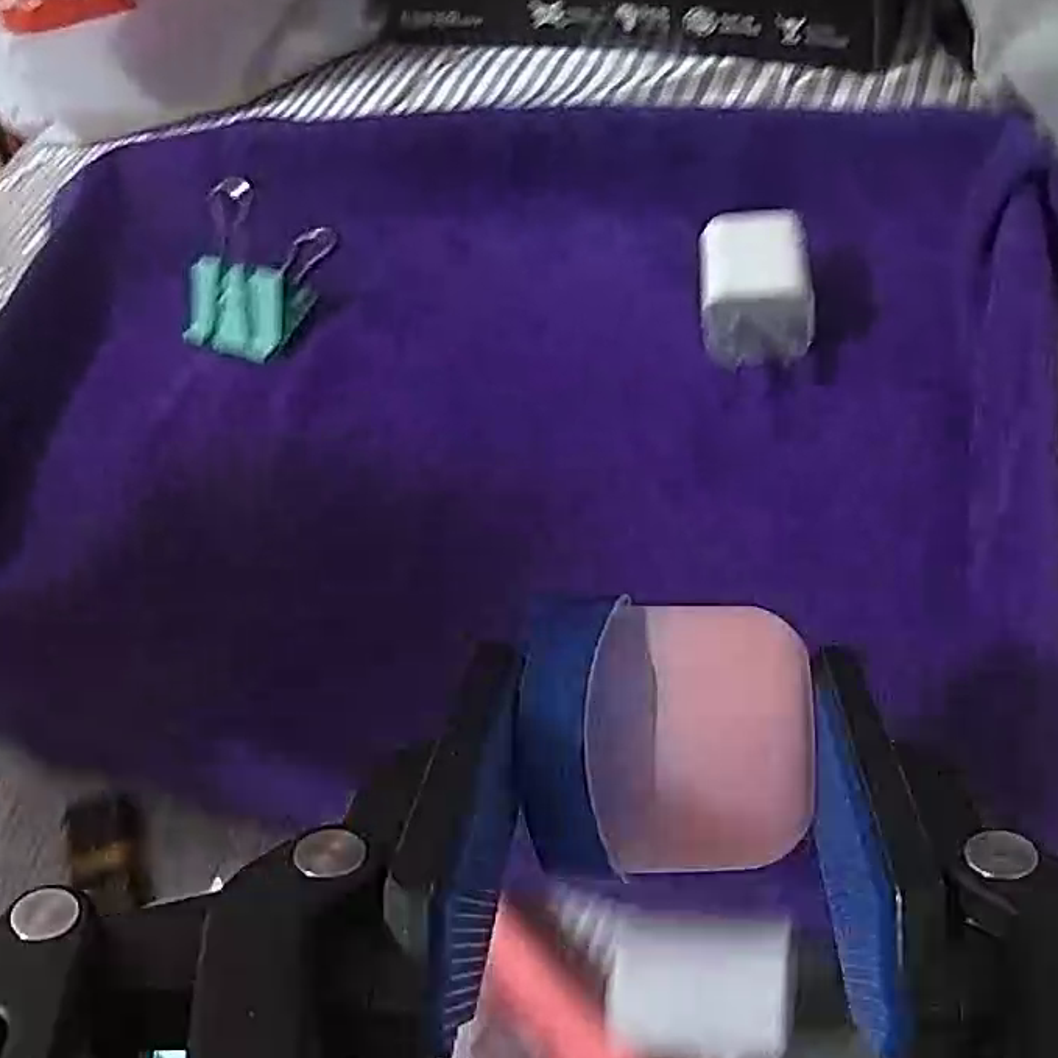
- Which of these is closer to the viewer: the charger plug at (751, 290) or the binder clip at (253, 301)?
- The charger plug, by the look of it.
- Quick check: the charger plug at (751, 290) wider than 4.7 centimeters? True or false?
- False
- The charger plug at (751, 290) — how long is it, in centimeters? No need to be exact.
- About 4 centimeters, I think.
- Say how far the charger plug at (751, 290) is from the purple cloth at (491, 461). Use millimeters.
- Best guess: 80 millimeters.
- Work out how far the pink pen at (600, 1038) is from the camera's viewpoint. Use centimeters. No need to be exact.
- Its depth is about 16 centimeters.
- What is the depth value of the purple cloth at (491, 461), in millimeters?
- It's 247 millimeters away.
